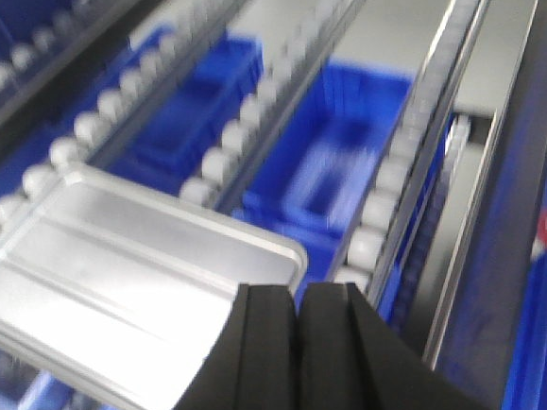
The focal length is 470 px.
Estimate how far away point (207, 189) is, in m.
0.44
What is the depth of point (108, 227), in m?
0.36
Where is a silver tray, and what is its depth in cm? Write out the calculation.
Pixel: (116, 276)
Endpoints: (78, 388), (178, 200)
Apparent size = √((178 − 78)² + (388 − 200)²) = 213 px
Real size ≈ 14.0 cm
Distance from the camera = focal length × real size / apparent size = 470 × 14.0 / 213 = 30.9 cm
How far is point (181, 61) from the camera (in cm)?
50.0
